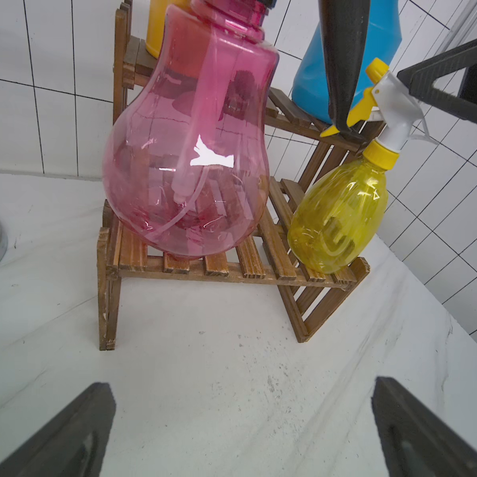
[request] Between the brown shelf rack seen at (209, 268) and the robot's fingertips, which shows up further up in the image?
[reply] the brown shelf rack seen at (209, 268)
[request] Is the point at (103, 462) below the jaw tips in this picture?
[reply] yes
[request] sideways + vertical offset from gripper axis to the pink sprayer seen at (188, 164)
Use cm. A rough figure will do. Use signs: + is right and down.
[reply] [-3, -5]
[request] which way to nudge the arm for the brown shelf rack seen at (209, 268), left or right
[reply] left
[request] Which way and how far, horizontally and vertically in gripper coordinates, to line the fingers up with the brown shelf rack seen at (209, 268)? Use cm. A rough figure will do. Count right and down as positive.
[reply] [-2, 5]
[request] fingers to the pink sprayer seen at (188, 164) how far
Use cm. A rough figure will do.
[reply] 15
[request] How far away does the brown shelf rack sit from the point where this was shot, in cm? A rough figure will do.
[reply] 26
